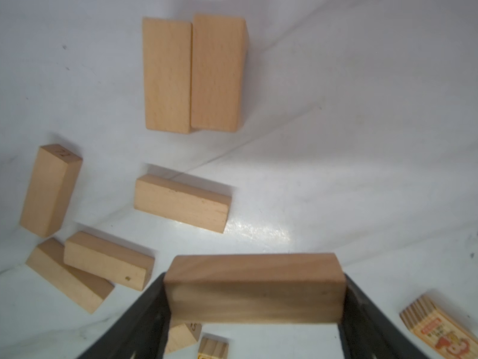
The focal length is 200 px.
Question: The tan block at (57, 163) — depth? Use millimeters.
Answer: I'd estimate 158 millimeters.

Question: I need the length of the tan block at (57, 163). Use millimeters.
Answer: It measures roughly 78 millimeters.

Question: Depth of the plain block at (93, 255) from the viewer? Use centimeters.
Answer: Its depth is about 17.7 centimeters.

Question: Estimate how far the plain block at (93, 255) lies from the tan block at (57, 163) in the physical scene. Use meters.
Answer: About 0.078 meters, straight-line.

